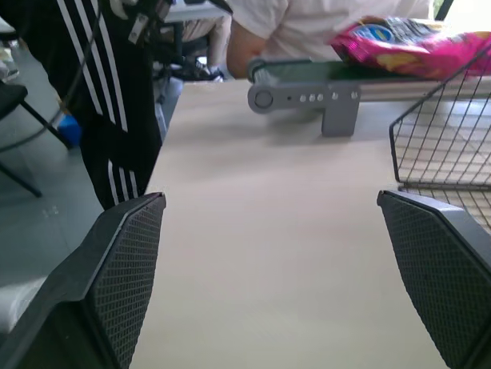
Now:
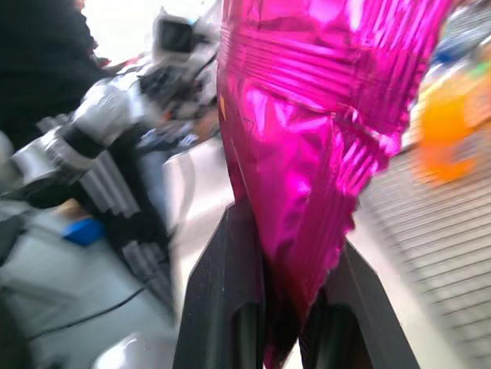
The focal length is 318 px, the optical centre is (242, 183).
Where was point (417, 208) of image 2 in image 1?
hidden
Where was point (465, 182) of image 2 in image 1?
out of view
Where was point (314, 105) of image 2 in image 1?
moved
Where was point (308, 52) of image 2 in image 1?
moved
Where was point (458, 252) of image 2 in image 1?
out of view
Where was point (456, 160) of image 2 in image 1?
out of view
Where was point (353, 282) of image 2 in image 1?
on the gripper
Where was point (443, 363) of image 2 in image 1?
out of view
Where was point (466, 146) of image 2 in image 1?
out of view
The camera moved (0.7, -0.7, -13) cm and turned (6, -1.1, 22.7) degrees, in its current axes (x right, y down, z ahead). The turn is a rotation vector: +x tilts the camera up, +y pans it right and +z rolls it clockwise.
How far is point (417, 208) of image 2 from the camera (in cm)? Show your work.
Same point in image 1: hidden, so can't triangulate
Estimated depth ≈ 36.3 cm
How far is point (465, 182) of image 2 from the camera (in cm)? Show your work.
Same point in image 1: out of view, so can't triangulate
Estimated depth ≈ 36.1 cm
